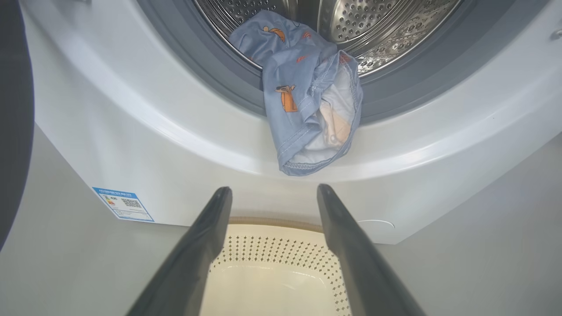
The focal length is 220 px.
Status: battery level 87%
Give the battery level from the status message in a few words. 87%
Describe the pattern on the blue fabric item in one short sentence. It has small orange printed figures scattered on a blue background.
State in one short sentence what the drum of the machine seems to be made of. The drum seems to be made of shiny perforated metal.
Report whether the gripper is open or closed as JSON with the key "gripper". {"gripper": "open"}
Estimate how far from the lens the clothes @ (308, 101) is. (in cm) 19
